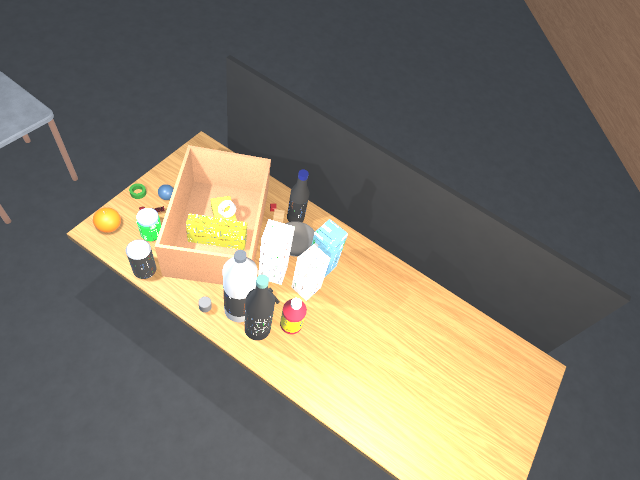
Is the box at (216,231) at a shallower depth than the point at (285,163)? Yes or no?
Yes.

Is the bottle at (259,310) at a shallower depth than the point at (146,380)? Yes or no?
Yes.

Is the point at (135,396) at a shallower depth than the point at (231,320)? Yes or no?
No.

